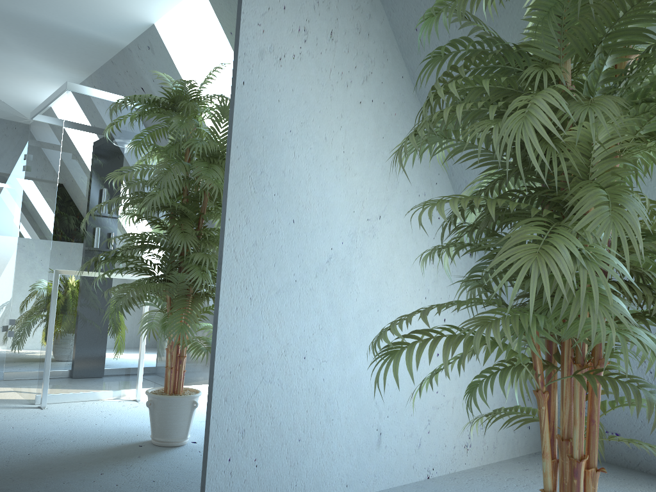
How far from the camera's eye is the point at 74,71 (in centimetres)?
167

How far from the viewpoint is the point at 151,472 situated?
1.78 meters

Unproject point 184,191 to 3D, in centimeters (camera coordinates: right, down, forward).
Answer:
(-48, -18, 188)

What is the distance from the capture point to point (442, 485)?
252cm

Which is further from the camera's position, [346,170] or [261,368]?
[346,170]

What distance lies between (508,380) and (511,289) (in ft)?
1.73

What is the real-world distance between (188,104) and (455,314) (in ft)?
5.25

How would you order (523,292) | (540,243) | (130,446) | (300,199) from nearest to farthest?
(540,243), (523,292), (130,446), (300,199)

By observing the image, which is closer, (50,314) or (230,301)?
(50,314)

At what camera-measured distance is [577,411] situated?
1.30 metres

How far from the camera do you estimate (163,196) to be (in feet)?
6.01

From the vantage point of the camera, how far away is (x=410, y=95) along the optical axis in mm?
2583

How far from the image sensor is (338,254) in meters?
2.28

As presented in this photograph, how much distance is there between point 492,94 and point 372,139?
1095mm

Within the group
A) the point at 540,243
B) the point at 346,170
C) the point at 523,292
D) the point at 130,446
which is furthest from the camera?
the point at 346,170

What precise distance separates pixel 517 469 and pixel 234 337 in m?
1.72

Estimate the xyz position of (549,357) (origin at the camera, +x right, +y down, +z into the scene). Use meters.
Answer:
(0.55, 0.27, 1.40)

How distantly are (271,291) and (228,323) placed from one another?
204 mm

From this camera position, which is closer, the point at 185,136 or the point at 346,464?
the point at 185,136

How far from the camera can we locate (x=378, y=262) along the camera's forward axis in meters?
2.43

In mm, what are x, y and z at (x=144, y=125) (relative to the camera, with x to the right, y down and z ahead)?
(-581, -382, 1799)

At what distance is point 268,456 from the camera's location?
2.05 meters

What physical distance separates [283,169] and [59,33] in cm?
84
